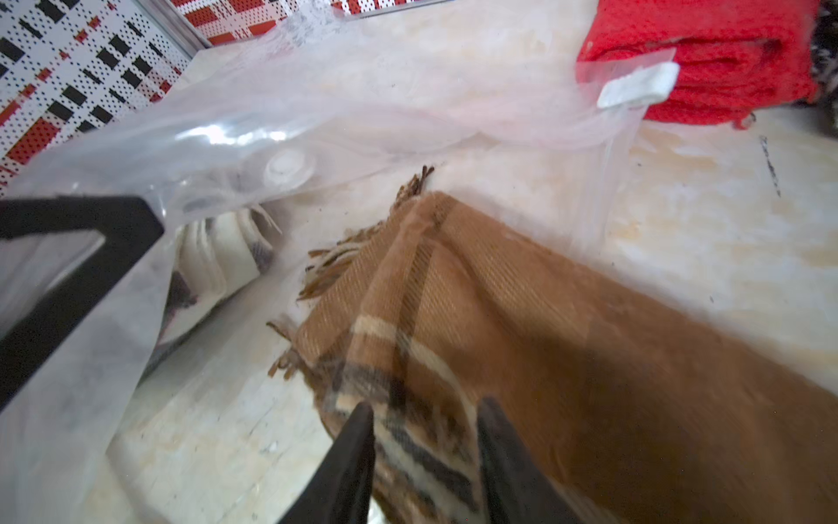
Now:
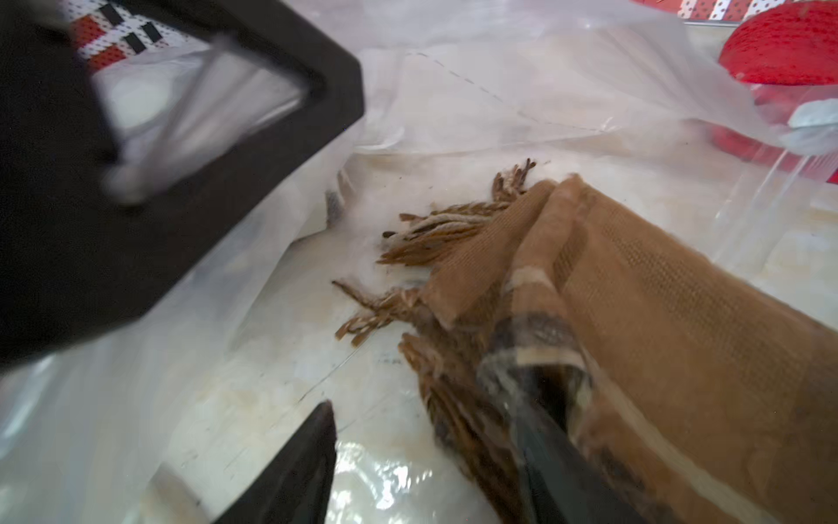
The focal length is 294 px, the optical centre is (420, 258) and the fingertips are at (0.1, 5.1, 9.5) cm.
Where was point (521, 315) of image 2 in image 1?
[350, 364]
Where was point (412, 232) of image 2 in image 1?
[322, 265]
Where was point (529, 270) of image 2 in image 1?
[365, 317]
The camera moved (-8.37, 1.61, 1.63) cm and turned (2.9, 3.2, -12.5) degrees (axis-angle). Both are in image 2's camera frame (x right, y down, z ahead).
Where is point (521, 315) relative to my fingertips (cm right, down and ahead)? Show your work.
Match in image 1: (350, 364)
Lens distortion: small
With the camera's turn undone = (350, 364) rotated by (-2.9, -3.2, 12.5) degrees = (307, 363)
Disparity in x = 307 − 521 = -214 px
Pixels from centre = 307 − 420 = -113 px
Depth = (focal length × move right − pixels from centre × move ahead) / disparity = (294 × (-8.37) − (-113) × 1.63) / (-214) = (-2460.78 − (-184.19)) / (-214) = -2276.59 / (-214) = 10.6 cm
Right of the camera ≈ 3.7 cm
Down from the camera ≈ 1.9 cm
Offset = (right, down, depth) − fingertips = (3.7, 1.9, 10.6) − (0.1, 5.1, 9.5) = (3.6, -3.2, 1.1) cm
Between the fingers? no
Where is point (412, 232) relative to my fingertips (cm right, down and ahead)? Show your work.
Match in image 1: (322, 265)
Lens distortion: small
With the camera's turn undone = (322, 265) rotated by (-2.9, -3.2, 12.5) degrees = (303, 256)
Disparity in x = 303 − 412 = -109 px
Pixels from centre = 303 − 420 = -117 px
Depth = (focal length × move right − pixels from centre × move ahead) / disparity = (294 × (-8.37) − (-117) × 1.63) / (-109) = (-2460.78 − (-190.71)) / (-109) = -2270.07 / (-109) = 20.8 cm
Right of the camera = (x − centre x) × depth / focal length = (412 − 420) × 20.8 / 294 = -0.6 cm
Down from the camera = (y − centre y) × depth / focal length = (232 − 258) × 20.8 / 294 = -1.8 cm
Offset = (right, down, depth) − fingertips = (-0.6, -1.8, 20.8) − (0.1, 5.1, 9.5) = (-0.7, -6.9, 11.3) cm
Between the fingers? no
